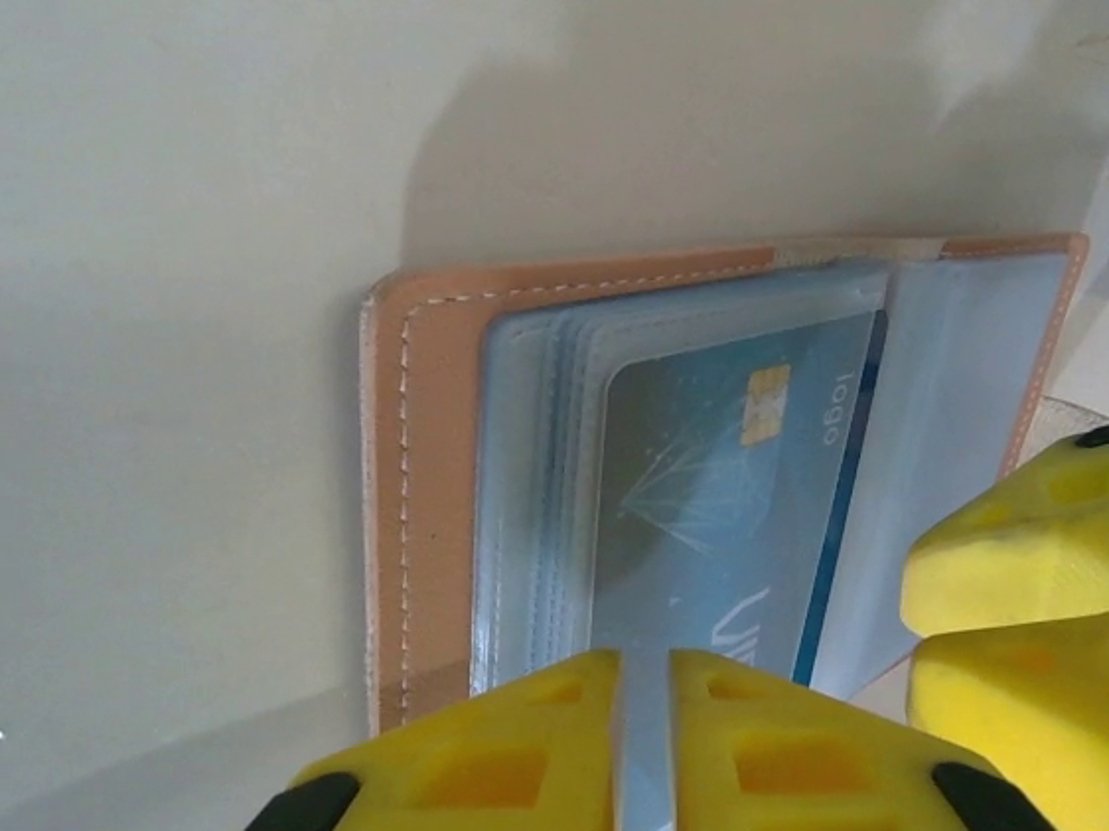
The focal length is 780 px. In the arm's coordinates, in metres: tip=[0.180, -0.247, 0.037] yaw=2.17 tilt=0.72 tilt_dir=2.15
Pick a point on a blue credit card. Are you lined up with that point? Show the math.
Blue credit card: at (721, 502)
Going straight down, the gripper lands at: (598, 647)
Gap right in the image ≈ 0.021 m
Gap up in the image ≈ 0.013 m
Image right, in the arm's axes = (cos(yaw), sin(yaw)) = (cos(2.17), sin(2.17)) = (-0.564, 0.826)
Image up, in the arm's axes = (-sin(yaw), cos(yaw)) = (-0.826, -0.564)
Move = gap right · image right + gap up · image up = 0.021 · (-0.564, 0.826) + 0.013 · (-0.826, -0.564) = (-0.023, 0.010) m
New position = tip + move = (0.180, -0.247) + (-0.023, 0.010) = (0.157, -0.237) m
Distance to move = √((-0.023)² + 0.010²) = 0.025 m
Lined up (within 0.02 m)? 0.025 ≥ 0.02, so no
